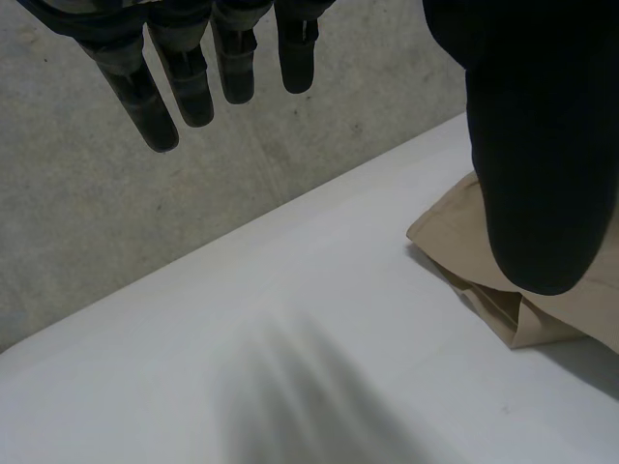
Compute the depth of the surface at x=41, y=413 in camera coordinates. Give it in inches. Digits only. 15.1
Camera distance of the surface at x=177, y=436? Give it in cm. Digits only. 27.5
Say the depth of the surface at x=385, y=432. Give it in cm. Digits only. 21.5
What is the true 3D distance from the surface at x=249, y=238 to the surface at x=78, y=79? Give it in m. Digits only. 0.369
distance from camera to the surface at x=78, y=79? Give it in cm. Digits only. 59.8
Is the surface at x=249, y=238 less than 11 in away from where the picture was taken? No
